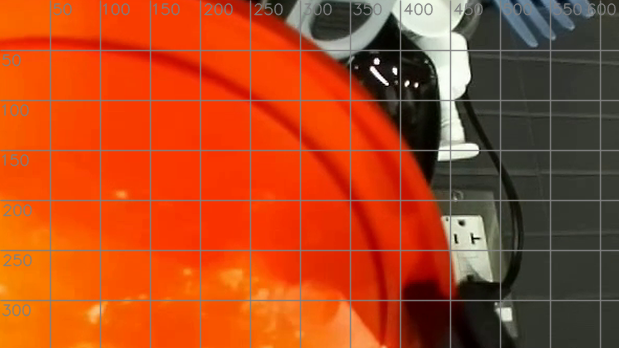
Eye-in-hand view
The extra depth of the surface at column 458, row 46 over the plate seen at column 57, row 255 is 17.5 centimetres.
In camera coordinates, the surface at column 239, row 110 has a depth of 15.7 centimetres.
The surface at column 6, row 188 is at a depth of 15.4 centimetres.
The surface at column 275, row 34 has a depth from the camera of 15.1 centimetres.
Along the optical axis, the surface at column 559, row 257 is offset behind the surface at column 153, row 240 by 37.1 centimetres.
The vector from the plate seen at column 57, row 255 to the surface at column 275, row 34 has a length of 6.4 centimetres.
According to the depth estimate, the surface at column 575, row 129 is 57.2 centimetres from the camera.
